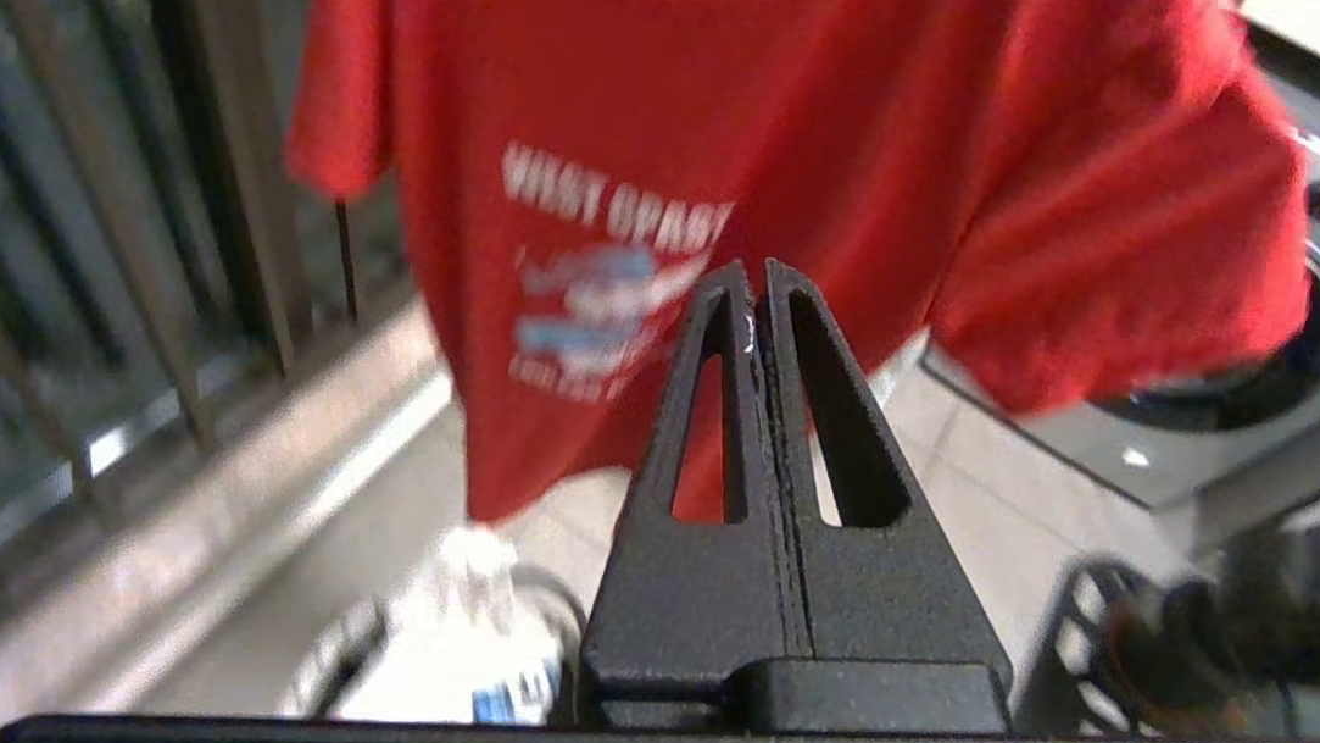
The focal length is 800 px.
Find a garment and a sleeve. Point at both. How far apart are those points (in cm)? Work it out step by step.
Garment: pixel (939, 105), depth ~ 38.2 cm
Sleeve: pixel (337, 138), depth ~ 51.2 cm
Offset in the image plane ~ 34.6 cm
Depth offset = 51.2 - 38.2 = 13.0 cm
Straight-line distance = sqrt(offset in the image plane**2 + depth offset**2) = sqrt(34.6**2 + 13.0**2) = 37.0 cm
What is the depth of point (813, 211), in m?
0.44
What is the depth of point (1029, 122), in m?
0.38
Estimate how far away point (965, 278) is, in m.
0.42
